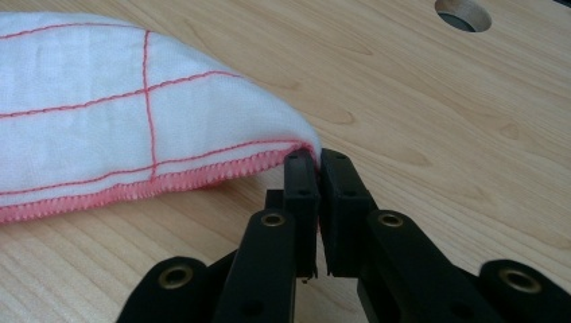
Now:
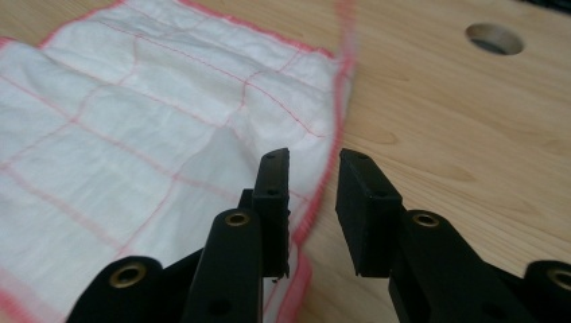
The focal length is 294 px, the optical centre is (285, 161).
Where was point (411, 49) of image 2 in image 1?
[377, 20]
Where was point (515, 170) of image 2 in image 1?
[471, 154]
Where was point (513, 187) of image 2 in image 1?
[468, 172]
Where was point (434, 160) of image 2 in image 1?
[391, 143]
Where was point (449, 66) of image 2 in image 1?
[415, 41]
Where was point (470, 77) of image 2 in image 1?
[436, 54]
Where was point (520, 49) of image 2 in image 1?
[488, 25]
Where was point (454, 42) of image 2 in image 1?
[422, 15]
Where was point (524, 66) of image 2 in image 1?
[490, 45]
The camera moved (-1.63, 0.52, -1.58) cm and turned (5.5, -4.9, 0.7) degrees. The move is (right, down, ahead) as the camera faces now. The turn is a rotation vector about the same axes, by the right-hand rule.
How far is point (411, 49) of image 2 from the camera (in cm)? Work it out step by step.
Match in image 1: (377, 20)
Lens distortion: small
Without the rotation = (377, 20) rotated by (-5.5, 4.9, -0.7) degrees = (399, 48)
Shift in x = 399 - 411 = -12 px
Pixels from centre = 399 - 285 = 114 px
Depth = (focal length × move right - pixels from centre × move ahead) / shift = (294 × (-1.63) - 114 × (-1.58)) / (-12) = (-479.22 - (-180.12)) / (-12) = -299.1 / (-12) = 24.9 cm
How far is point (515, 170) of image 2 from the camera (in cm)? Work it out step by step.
Match in image 1: (471, 154)
Lens distortion: small
Without the rotation = (471, 154) rotated by (-5.5, 4.9, -0.7) degrees = (509, 180)
Shift in y = 180 - 170 = 10 px
Pixels from centre = 180 - 161 = 19 px
Depth = (focal length × move down - pixels from centre × move ahead) / shift = (294 × 0.52 - 19 × (-1.58)) / 10 = (152.88 - (-30.02)) / 10 = 182.9 / 10 = 18.3 cm
